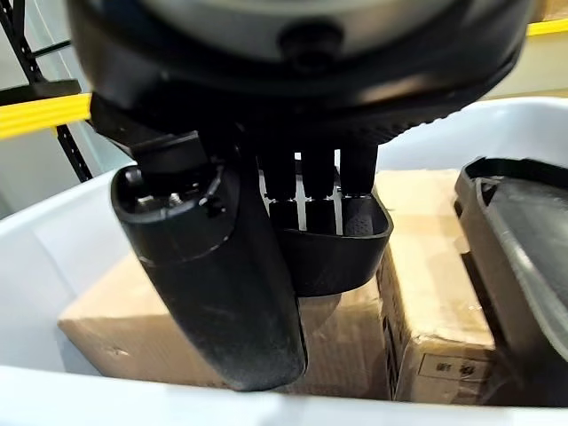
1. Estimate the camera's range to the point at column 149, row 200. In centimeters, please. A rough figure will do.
Somewhere near 6 centimeters.
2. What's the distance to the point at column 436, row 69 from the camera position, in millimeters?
Roughly 48 millimeters.
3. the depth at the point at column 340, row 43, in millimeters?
It's 45 millimeters away.
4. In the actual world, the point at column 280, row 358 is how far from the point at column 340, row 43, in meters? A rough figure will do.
It comes to 0.08 meters.
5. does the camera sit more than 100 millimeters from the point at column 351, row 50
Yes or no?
no
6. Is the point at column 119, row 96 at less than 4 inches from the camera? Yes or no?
yes
